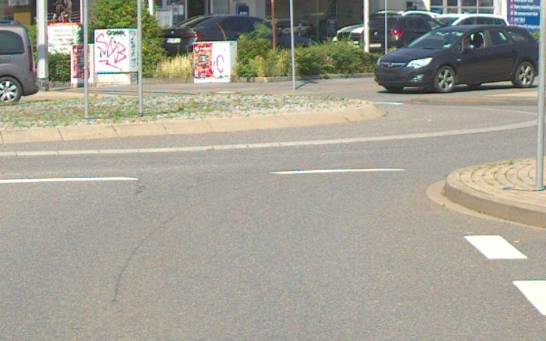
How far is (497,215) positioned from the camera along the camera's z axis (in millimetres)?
18550

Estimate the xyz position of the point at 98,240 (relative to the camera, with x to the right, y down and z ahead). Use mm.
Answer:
(-1231, 494, 16702)

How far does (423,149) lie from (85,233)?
11.1 m

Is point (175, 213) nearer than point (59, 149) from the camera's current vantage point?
Yes

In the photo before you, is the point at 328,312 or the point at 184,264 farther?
the point at 184,264

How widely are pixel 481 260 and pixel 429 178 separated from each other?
7.49m

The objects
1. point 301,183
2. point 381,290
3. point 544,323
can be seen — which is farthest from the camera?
point 301,183

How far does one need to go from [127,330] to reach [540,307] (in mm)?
2392

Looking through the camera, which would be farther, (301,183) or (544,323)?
(301,183)

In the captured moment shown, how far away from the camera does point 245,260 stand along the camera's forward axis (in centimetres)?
1547

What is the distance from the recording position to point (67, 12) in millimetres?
57407

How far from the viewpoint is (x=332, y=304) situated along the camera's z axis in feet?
43.3

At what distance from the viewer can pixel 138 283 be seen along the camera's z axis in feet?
46.2

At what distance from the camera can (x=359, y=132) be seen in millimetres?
30658

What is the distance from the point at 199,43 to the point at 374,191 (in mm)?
40169

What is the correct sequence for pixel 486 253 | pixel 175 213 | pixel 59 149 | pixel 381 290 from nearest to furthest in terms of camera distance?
pixel 381 290, pixel 486 253, pixel 175 213, pixel 59 149

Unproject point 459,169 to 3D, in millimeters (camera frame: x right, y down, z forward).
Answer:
(1904, -11, 24248)

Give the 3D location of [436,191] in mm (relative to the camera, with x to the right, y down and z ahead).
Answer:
(1446, 186, 20937)

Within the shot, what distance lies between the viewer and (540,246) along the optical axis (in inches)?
642

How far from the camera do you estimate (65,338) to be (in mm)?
11640

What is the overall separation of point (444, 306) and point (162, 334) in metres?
1.95

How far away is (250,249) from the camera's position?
16196 mm

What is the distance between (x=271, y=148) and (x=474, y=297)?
583 inches
